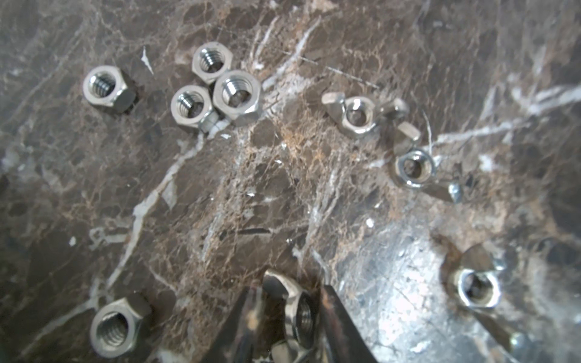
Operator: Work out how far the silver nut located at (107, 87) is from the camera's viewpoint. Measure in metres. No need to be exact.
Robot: 0.11 meters
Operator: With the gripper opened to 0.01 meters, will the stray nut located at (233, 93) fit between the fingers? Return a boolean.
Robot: false
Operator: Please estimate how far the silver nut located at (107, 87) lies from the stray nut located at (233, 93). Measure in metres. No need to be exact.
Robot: 0.07 meters
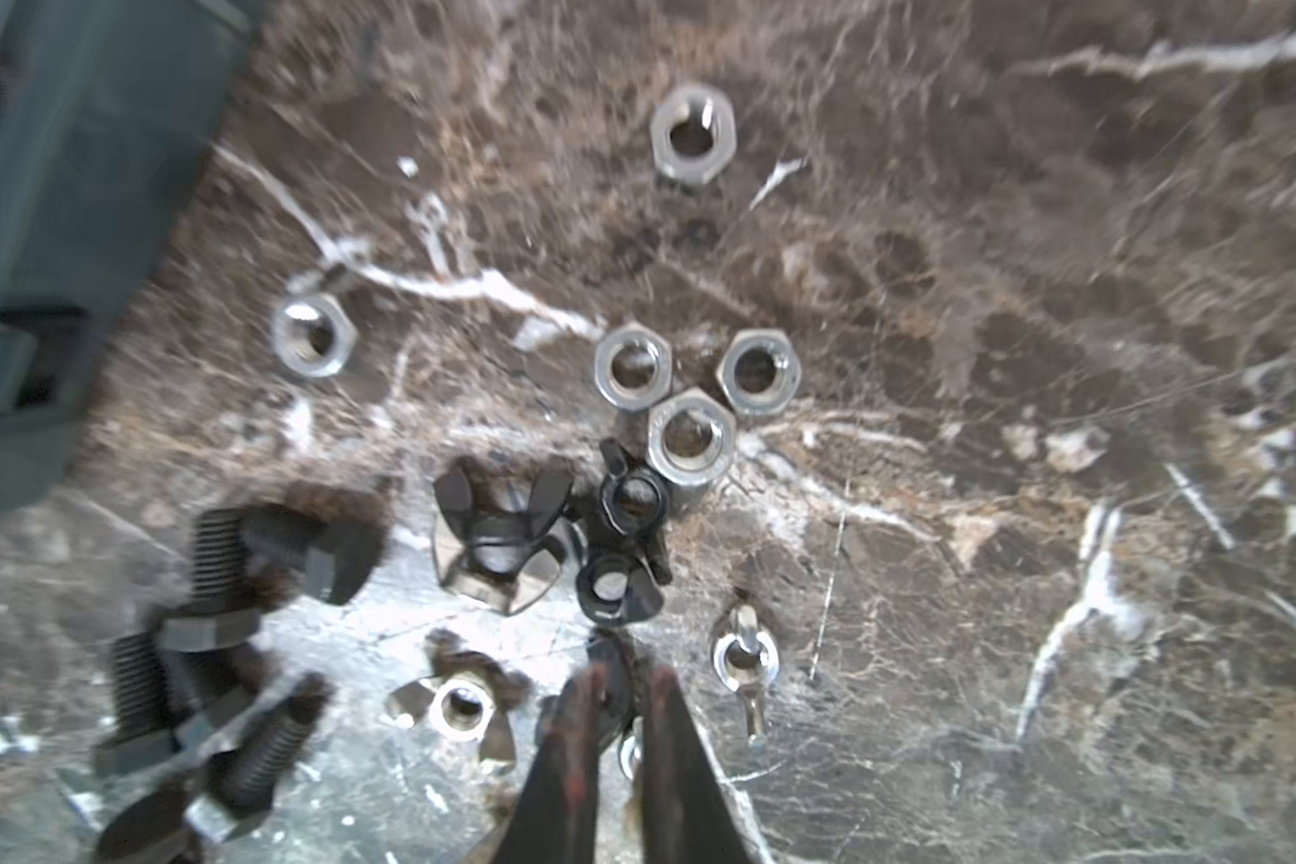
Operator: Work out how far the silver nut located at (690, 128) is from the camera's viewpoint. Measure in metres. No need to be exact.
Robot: 0.15 meters
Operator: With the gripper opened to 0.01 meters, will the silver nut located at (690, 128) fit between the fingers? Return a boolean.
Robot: false
